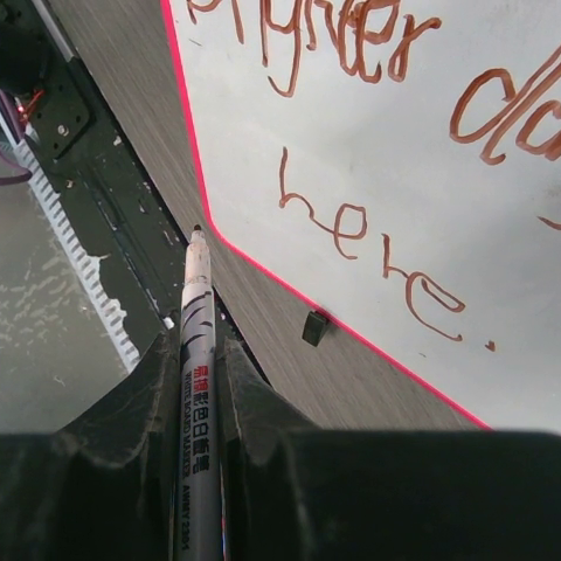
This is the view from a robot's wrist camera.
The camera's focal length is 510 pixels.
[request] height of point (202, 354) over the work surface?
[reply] Its height is 10.4 inches.
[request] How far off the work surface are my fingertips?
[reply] I'd estimate 9.9 inches.
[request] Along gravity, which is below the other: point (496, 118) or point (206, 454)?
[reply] Point (496, 118) is lower.
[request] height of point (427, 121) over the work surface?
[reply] It's 6.6 inches up.
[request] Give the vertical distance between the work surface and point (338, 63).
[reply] Its height is 6.8 inches.
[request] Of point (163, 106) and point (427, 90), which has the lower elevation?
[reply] Point (163, 106) is lower.
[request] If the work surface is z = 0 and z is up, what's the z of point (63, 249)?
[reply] Its height is 0.0 inches.
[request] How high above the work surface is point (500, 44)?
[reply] It's 7.7 inches up.
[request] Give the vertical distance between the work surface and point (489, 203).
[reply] It's 6.0 inches up.
